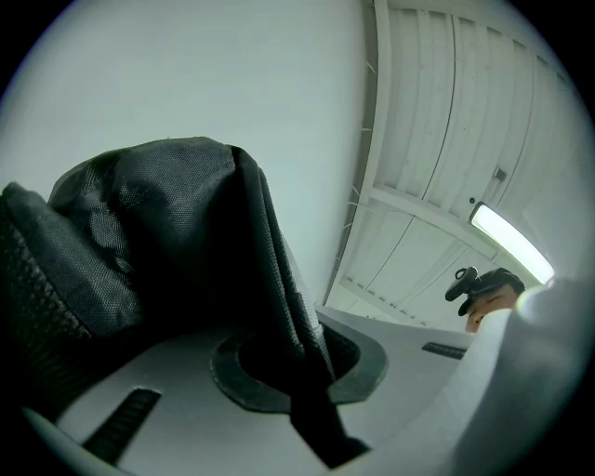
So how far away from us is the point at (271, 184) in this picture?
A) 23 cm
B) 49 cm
B
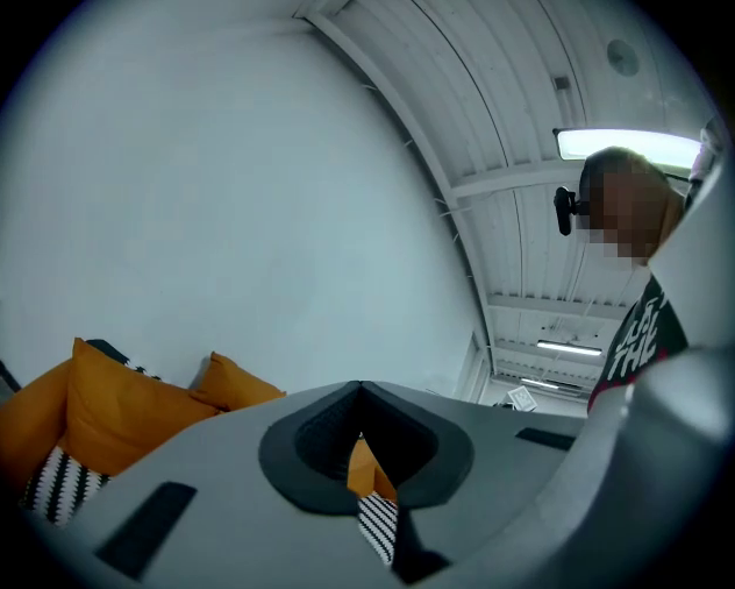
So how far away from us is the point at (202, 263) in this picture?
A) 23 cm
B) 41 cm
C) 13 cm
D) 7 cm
B
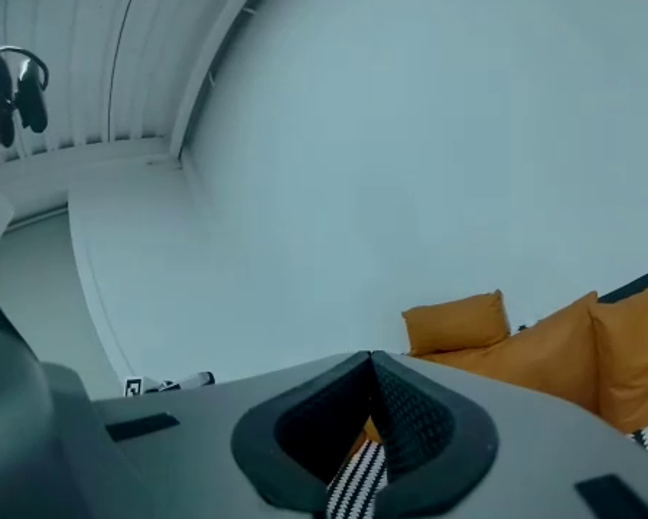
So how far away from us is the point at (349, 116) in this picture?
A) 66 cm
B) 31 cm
A
